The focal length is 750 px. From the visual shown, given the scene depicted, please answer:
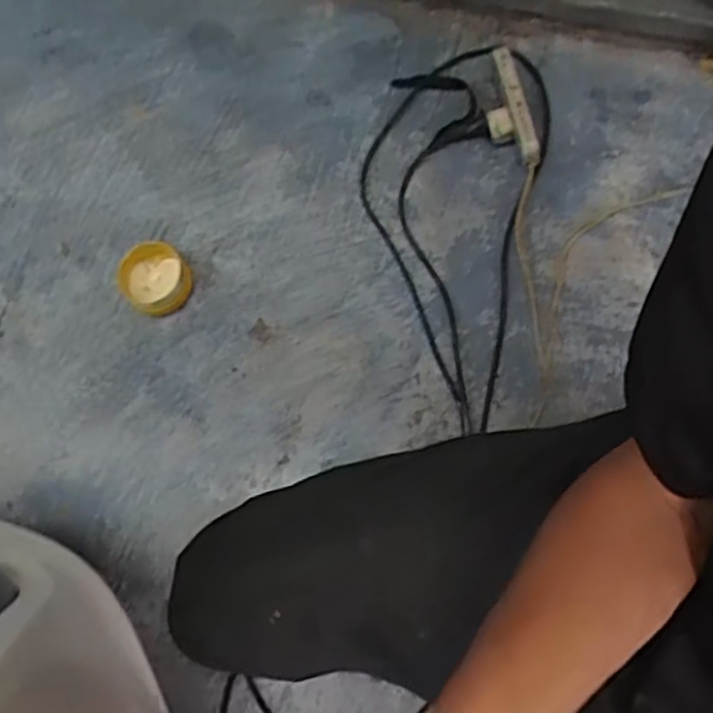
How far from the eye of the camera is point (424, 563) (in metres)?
0.561

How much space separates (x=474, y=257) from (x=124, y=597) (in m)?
0.586

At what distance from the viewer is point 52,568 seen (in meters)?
0.618

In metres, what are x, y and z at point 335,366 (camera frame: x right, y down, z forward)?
(-0.026, 0.013, 0.923)

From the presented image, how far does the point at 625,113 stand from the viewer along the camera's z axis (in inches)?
37.58

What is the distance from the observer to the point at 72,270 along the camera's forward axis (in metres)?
0.982

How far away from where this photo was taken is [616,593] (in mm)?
398

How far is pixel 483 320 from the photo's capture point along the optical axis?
91.7 centimetres

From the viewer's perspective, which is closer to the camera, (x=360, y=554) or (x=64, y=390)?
(x=360, y=554)

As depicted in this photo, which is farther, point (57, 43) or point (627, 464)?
point (57, 43)

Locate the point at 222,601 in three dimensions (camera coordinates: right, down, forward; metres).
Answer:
(-0.105, 0.192, 0.587)

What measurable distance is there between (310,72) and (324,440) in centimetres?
50.5

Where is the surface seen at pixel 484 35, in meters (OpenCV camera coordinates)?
(0.173, -0.432, 1.007)

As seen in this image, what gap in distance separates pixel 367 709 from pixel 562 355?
18.18 inches

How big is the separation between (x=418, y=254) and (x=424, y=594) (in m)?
0.501

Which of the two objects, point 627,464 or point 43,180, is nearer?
point 627,464

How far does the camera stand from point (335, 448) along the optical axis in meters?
0.899

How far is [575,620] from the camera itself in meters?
0.380

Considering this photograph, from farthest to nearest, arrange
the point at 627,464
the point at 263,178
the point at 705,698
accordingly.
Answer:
1. the point at 263,178
2. the point at 705,698
3. the point at 627,464

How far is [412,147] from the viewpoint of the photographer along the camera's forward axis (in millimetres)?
980

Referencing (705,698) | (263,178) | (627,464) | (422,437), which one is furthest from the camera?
(263,178)

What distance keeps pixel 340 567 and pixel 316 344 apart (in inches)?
15.62
